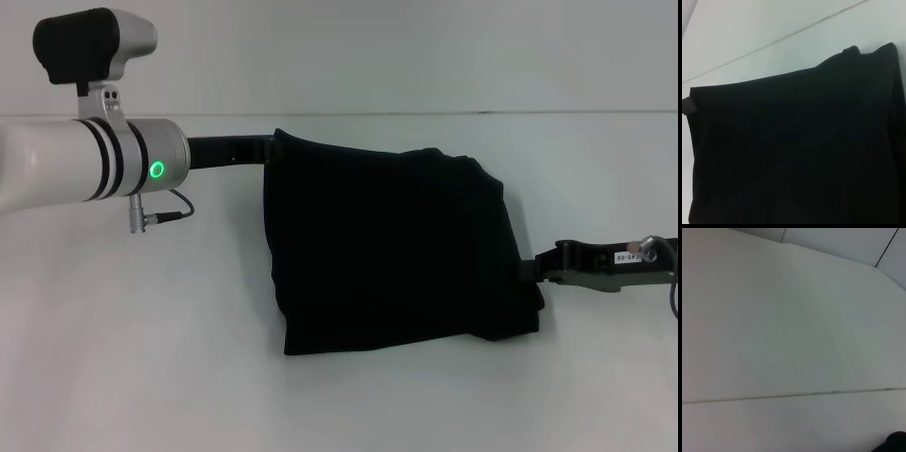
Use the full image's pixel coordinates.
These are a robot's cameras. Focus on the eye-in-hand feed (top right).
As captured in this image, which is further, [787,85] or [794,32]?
[794,32]

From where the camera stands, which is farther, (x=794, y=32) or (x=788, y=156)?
(x=794, y=32)

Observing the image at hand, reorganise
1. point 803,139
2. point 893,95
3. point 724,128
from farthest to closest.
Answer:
point 724,128, point 803,139, point 893,95

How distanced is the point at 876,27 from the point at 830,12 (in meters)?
0.092

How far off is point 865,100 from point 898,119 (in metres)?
0.039

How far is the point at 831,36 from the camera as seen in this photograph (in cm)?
36.1

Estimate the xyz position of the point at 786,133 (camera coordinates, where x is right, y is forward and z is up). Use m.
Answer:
(-0.008, 0.312, -0.024)

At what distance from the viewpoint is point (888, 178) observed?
0.224m

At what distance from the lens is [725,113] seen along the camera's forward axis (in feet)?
1.141

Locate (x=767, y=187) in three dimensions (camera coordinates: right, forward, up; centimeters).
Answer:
(-2.8, 29.6, -7.8)

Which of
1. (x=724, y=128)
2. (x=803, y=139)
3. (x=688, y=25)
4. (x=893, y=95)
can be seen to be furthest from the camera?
(x=688, y=25)

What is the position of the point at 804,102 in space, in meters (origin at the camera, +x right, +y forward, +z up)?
(0.012, 0.313, 0.011)

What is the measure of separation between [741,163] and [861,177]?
154mm

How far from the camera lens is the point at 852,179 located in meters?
0.243

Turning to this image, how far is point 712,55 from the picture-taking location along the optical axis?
615mm

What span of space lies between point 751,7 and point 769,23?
0.348 ft

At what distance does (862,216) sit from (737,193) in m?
0.154

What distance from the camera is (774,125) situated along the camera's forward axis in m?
0.326

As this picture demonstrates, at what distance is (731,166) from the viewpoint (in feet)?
1.126

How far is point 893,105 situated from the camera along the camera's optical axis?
247 millimetres

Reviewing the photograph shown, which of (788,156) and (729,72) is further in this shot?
(729,72)

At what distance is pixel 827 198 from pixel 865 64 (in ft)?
0.456

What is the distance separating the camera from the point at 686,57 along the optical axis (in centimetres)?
73.7
